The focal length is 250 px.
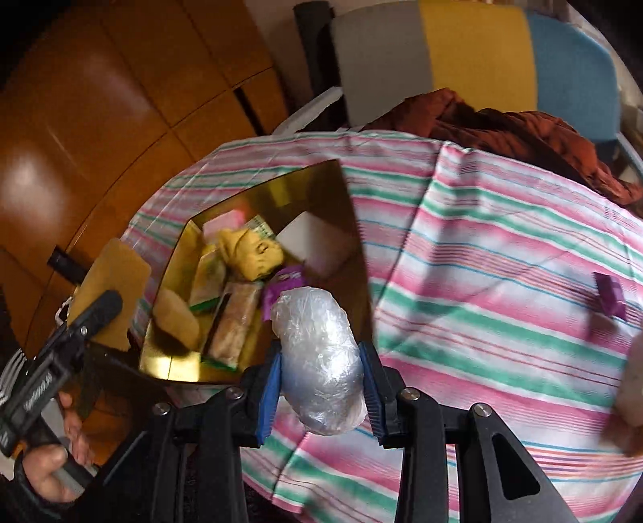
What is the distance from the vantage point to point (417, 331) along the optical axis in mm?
209

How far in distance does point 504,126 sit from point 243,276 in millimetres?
566

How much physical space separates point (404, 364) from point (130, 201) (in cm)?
100.4

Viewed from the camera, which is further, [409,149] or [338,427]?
[409,149]

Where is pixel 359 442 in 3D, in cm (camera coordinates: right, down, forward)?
(3.2, 13.2, 17.1)

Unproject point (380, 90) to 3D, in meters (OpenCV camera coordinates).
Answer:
(0.232, -0.735, 0.719)

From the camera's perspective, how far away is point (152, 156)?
0.71m

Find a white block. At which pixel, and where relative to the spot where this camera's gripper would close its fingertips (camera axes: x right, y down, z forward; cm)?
(318, 237), offset (-0.4, -8.8, 15.6)

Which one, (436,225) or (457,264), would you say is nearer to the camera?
(457,264)

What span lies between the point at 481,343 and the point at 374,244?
0.16 metres

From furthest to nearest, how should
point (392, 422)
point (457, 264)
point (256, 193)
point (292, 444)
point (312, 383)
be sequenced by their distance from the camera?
point (256, 193), point (457, 264), point (292, 444), point (312, 383), point (392, 422)

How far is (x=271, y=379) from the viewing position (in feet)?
0.30

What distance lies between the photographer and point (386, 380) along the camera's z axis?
0.283 ft

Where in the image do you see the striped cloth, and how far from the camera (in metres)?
(502, 282), 0.200 metres

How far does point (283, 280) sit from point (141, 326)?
32.2 cm

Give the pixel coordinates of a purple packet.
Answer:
(283,284)

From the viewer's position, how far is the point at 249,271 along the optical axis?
0.27 metres

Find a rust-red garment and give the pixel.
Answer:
(523, 129)

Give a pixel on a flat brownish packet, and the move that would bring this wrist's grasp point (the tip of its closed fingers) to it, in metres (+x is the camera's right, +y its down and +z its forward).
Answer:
(237,322), offset (-0.089, 0.006, 0.123)

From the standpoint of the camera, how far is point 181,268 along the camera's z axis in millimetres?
350

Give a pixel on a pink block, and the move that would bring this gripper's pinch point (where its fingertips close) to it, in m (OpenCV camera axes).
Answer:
(225, 221), offset (-0.150, -0.131, 0.232)

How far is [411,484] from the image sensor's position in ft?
0.14

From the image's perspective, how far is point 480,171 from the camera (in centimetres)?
28.4
